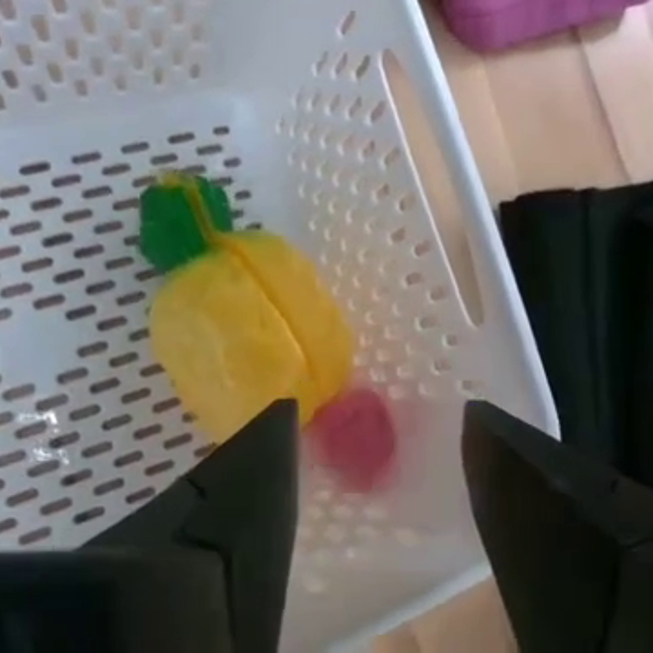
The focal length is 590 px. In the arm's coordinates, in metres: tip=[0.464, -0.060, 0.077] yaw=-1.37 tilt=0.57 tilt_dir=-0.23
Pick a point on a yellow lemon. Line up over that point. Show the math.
Yellow lemon: at (245, 336)
Going straight down, the gripper lands at: (309, 421)
Offset right in the image ≈ -0.023 m
Offset up in the image ≈ 0.022 m
Image right, in the arm's axes = (cos(yaw), sin(yaw)) = (cos(-1.37), sin(-1.37)) = (0.199, -0.980)
Image up, in the arm's axes = (-sin(yaw), cos(yaw)) = (0.980, 0.199)
Move = offset right · image right + offset up · image up = -0.023 · (0.199, -0.980) + 0.022 · (0.980, 0.199) = (0.017, 0.027) m
Target = tip + move = (0.464, -0.060) + (0.017, 0.027) = (0.481, -0.033) m
Distance to move = √(0.017² + 0.027²) = 0.032 m
Lined up before the move (within 0.02 m)? 0.032 ≥ 0.02, so no
